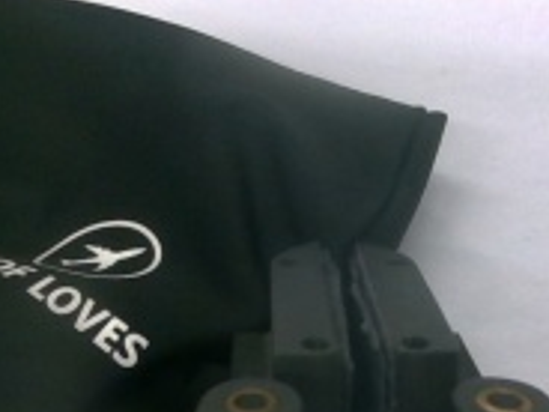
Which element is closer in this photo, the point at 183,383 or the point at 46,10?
the point at 183,383

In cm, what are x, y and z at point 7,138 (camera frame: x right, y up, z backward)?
(-5.8, 1.4, -14.2)

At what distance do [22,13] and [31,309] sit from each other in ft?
0.307

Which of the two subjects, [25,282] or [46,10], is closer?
[25,282]

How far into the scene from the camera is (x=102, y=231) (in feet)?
0.392

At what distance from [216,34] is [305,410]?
107 millimetres

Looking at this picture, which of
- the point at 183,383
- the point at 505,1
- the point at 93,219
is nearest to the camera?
the point at 183,383

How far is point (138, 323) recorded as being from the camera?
0.099 metres

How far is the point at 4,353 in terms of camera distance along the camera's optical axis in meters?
0.100

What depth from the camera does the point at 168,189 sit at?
0.123 metres

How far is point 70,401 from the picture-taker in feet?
0.313

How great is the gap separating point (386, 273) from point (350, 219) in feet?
0.058

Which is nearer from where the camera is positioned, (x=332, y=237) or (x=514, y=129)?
(x=332, y=237)

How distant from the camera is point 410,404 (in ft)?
0.243

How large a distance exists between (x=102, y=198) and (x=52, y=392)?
0.140 ft

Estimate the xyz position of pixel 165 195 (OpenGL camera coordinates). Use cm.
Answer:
(-2.0, 0.2, -12.3)

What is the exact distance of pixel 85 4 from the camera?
0.166 metres

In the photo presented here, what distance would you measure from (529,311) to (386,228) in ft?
0.102

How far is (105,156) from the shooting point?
0.438 ft

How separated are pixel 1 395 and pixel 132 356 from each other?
0.021 meters

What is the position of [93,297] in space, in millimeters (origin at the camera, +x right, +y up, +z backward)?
(-29, -15, -104)

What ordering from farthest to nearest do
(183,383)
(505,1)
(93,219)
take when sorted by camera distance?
(505,1) → (93,219) → (183,383)

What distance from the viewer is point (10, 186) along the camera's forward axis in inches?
5.24
